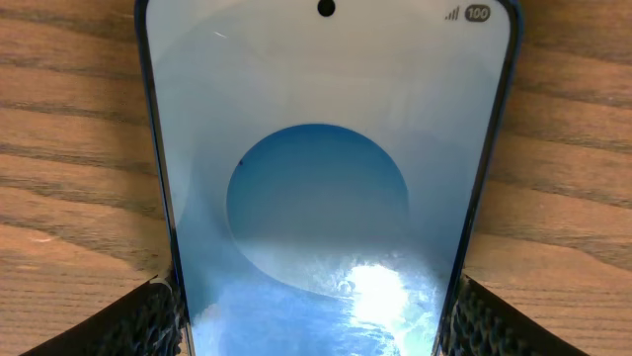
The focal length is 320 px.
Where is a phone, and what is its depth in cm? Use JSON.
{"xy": [326, 100], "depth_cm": 6.7}
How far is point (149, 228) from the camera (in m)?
0.089
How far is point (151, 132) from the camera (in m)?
0.078
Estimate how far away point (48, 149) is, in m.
0.080
